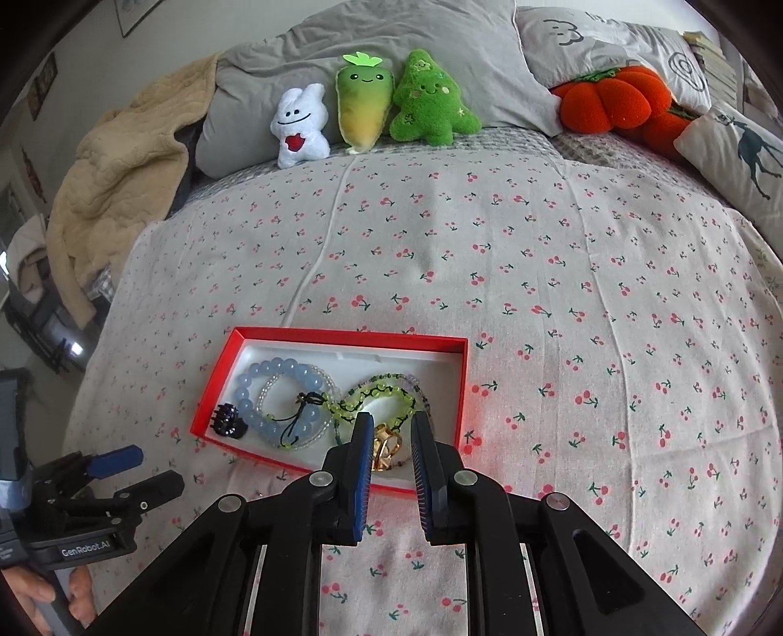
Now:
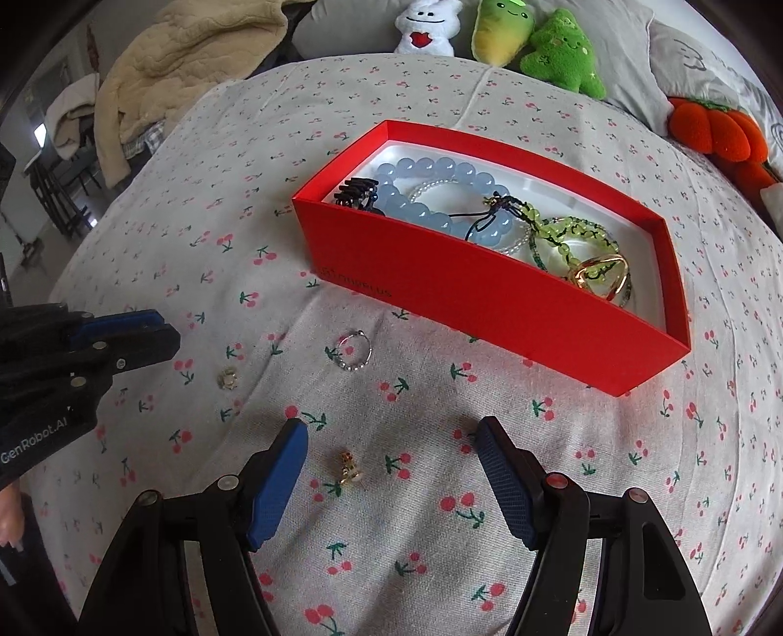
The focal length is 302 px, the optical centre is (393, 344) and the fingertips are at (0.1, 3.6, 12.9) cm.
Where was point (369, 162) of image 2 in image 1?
[234, 370]
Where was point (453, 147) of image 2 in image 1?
[285, 337]
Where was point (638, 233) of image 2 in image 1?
[445, 361]
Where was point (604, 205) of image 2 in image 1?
[409, 348]
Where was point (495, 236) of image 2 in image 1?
[305, 429]
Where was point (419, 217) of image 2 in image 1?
[260, 428]
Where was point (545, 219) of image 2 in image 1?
[350, 390]
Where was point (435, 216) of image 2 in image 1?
[269, 424]
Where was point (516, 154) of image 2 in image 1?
[326, 334]
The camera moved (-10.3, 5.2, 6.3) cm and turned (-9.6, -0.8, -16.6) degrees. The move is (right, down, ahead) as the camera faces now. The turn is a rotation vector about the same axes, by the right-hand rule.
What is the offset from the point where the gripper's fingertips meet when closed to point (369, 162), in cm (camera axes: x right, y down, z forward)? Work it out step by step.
In image 1: (234, 370)
Lens distortion: too large to triangulate
Depth by eye ≈ 14.3 cm
Right of the camera ≈ -1.3 cm
Down from the camera ≈ -9.9 cm
Offset = (right, down, depth) − fingertips = (-1.3, -9.9, 14.3) − (0.1, 3.6, 12.9) = (-1.4, -13.5, 1.4) cm
Between the fingers? no
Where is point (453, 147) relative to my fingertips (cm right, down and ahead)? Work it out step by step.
In image 1: (285, 337)
Lens distortion: too large to triangulate
Depth by eye ≈ 14.4 cm
Right of the camera ≈ 3.4 cm
Down from the camera ≈ -11.3 cm
Offset = (right, down, depth) − fingertips = (3.4, -11.3, 14.4) − (0.1, 3.6, 12.9) = (3.3, -14.9, 1.5) cm
Between the fingers? no
